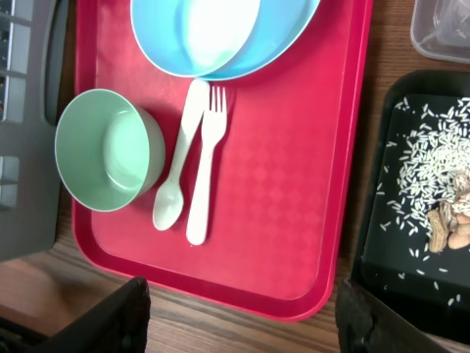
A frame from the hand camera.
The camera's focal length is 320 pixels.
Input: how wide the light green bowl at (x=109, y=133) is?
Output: 0.117 m
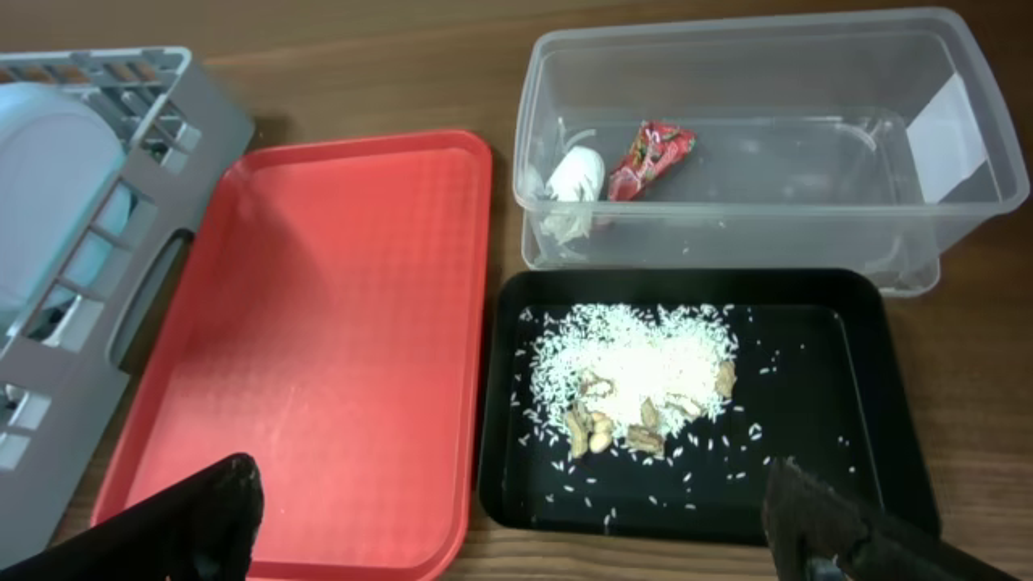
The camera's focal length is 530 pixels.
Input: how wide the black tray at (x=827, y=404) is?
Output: 0.186 m
